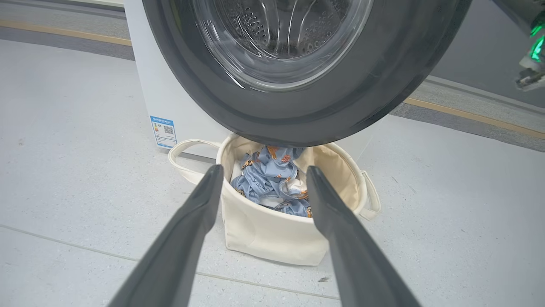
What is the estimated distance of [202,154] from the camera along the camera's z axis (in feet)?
2.209

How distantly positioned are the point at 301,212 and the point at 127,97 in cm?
92.7

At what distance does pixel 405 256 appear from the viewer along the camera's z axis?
57.0 centimetres

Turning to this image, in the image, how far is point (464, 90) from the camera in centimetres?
130.5

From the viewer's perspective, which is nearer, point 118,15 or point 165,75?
point 165,75

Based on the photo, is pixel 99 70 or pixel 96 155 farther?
pixel 99 70

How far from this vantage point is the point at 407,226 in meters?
0.646

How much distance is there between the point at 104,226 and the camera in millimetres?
500

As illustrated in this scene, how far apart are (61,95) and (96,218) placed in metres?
0.708

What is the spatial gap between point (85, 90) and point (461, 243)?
1.575 meters

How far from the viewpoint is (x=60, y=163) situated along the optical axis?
613mm

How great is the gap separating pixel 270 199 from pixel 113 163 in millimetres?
528

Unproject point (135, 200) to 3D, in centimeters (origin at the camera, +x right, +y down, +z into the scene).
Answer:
(-37.2, 14.1, 56.5)

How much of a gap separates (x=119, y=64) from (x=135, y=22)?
3.075ft

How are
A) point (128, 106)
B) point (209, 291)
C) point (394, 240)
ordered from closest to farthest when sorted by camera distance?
point (209, 291) → point (394, 240) → point (128, 106)

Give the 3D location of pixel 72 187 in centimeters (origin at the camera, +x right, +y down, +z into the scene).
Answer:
(-55.8, 10.9, 56.2)

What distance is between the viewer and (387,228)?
625 millimetres

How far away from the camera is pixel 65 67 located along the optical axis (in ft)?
3.372

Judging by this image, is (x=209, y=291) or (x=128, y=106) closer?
(x=209, y=291)

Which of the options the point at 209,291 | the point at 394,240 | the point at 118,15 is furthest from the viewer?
the point at 118,15

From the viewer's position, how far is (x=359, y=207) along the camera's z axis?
37.7 centimetres

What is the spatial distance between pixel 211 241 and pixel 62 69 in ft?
3.990

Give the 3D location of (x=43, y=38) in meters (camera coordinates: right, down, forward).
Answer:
(-1.343, -0.649, 1.132)
